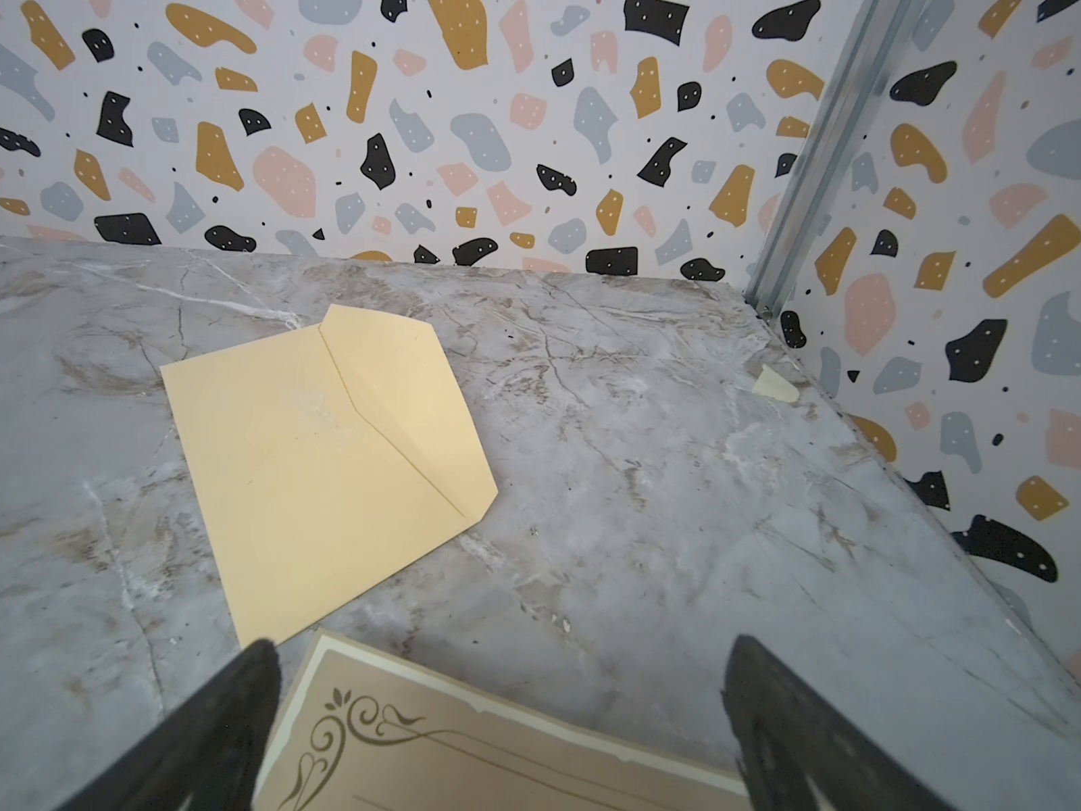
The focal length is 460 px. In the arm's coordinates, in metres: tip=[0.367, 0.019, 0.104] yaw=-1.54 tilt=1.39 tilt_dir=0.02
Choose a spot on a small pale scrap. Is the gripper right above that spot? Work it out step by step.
Small pale scrap: pixel (774, 384)
Going straight down, the gripper lands at: (480, 797)
Gap right in the image ≈ 0.213 m
Gap up in the image ≈ 0.235 m
Image right, in the arm's axes = (cos(yaw), sin(yaw)) = (cos(-1.54), sin(-1.54)) = (0.031, -1.000)
Image up, in the arm's axes = (-sin(yaw), cos(yaw)) = (1.000, 0.031)
Move = gap right × image right + gap up × image up = 0.213 × (0.031, -1.000) + 0.235 × (1.000, 0.031) = (0.242, -0.206) m
Target = tip + move = (0.367, 0.019) + (0.242, -0.206) = (0.609, -0.187) m
Distance to move = √(0.242² + (-0.206)²) = 0.318 m
Lined up (within 0.02 m)? 0.318 ≥ 0.02, so no
